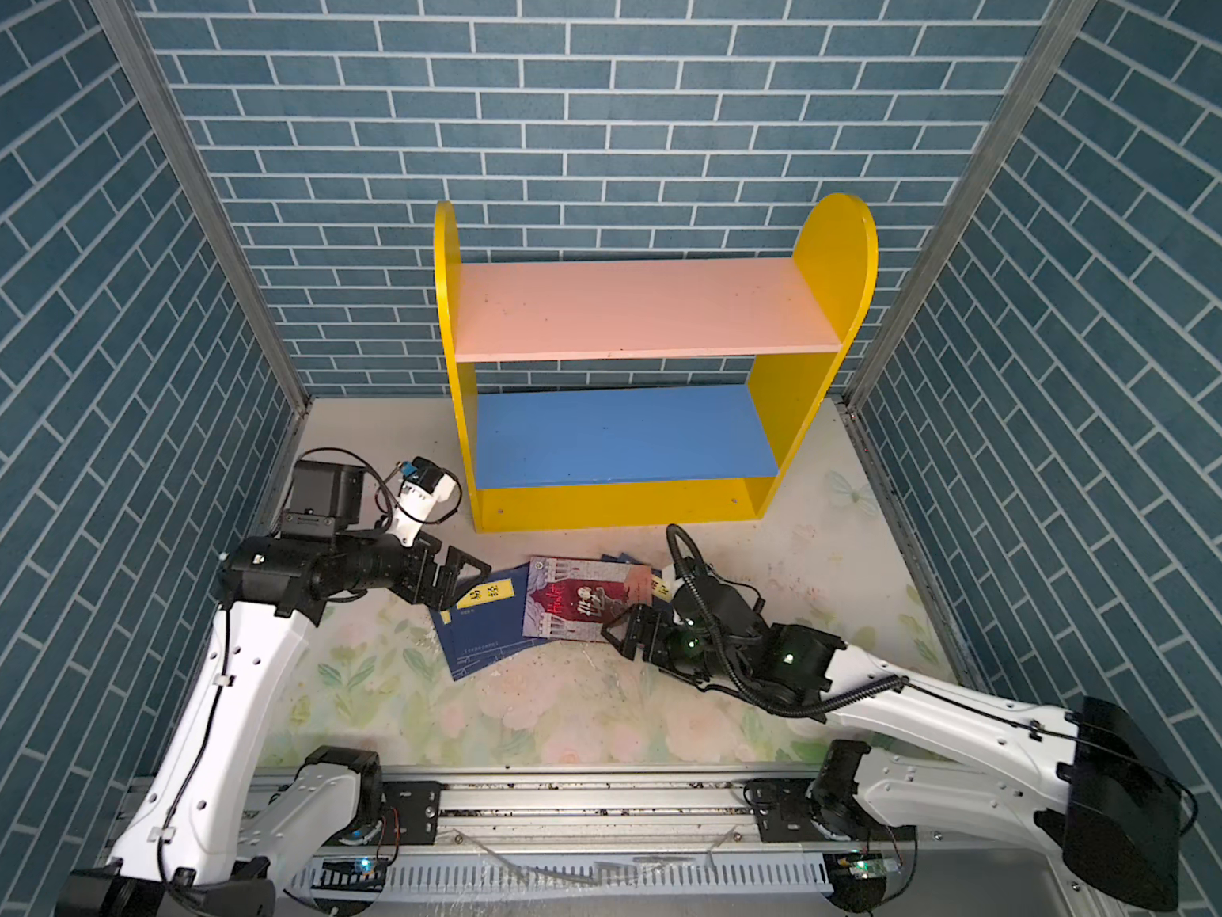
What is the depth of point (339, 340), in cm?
117.3
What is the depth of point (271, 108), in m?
0.849
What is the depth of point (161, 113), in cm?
82.7
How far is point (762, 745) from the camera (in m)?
0.811
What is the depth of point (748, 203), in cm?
95.5
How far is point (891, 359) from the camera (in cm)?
116.8
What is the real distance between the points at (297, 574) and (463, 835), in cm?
47.7
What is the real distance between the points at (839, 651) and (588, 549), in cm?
49.4
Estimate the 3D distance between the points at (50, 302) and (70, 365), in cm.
7.2
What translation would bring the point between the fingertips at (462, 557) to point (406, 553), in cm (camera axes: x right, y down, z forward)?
-4.6, -2.1, -9.1
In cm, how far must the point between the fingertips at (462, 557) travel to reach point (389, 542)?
12.0
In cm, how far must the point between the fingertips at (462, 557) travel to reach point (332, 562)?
21.8
